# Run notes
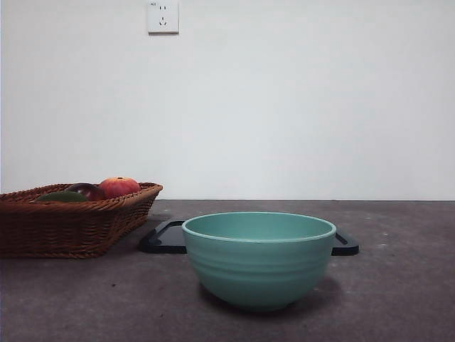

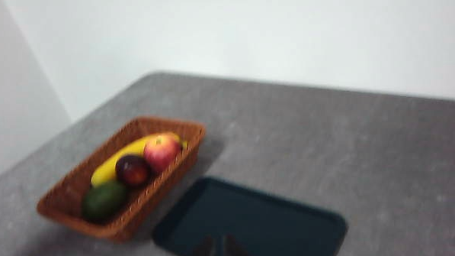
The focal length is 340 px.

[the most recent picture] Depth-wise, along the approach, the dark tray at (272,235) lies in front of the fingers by 33 cm.
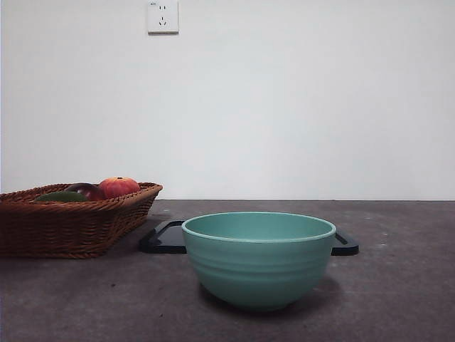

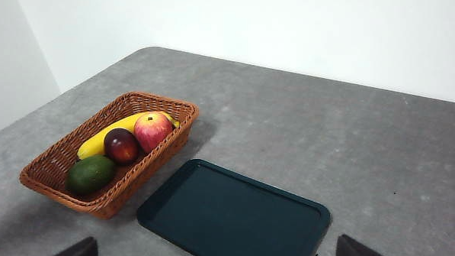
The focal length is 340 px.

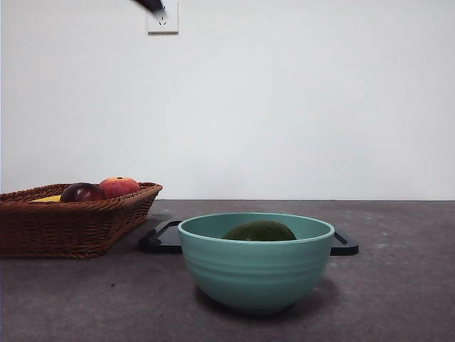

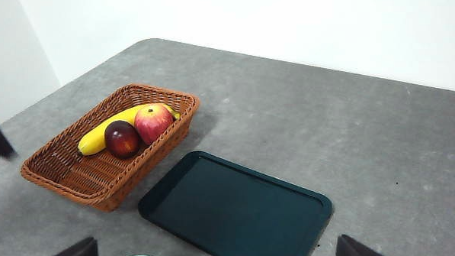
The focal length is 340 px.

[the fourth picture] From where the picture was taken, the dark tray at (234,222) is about 51 cm away.
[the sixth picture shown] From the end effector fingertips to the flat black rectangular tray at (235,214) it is 39 cm.
